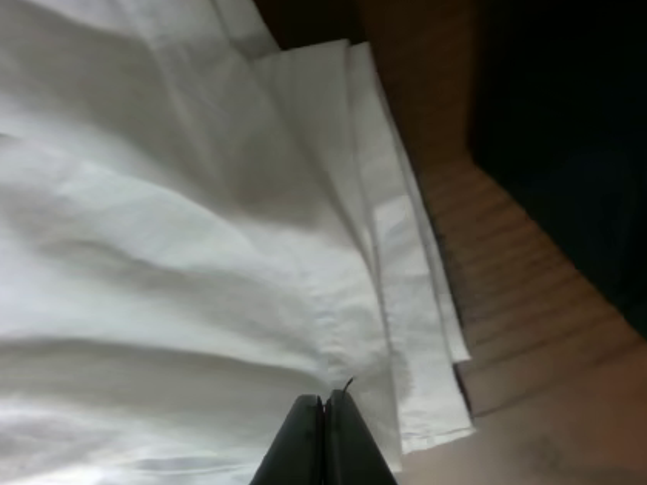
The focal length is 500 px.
1. How far into the scene is the point at (201, 197), counting from the camera?
(a) 0.142 m
(b) 0.199 m
(c) 0.280 m
(a)
2. Camera-to-point at (413, 316) range?
(a) 0.153 m
(b) 0.319 m
(c) 0.666 m
(a)
3. How far is the point at (258, 271) away from the point at (604, 140)?
(a) 0.141 m
(b) 0.200 m
(c) 0.099 m
(d) 0.070 m
(c)
4. Is the point at (604, 140) or is the point at (258, 271) the farther one from the camera?
(a) the point at (604, 140)
(b) the point at (258, 271)
(b)
5. How far apart are the point at (484, 385) and the point at (201, 197) in real space, point to point?
(a) 0.059 m
(b) 0.032 m
(c) 0.109 m
(c)
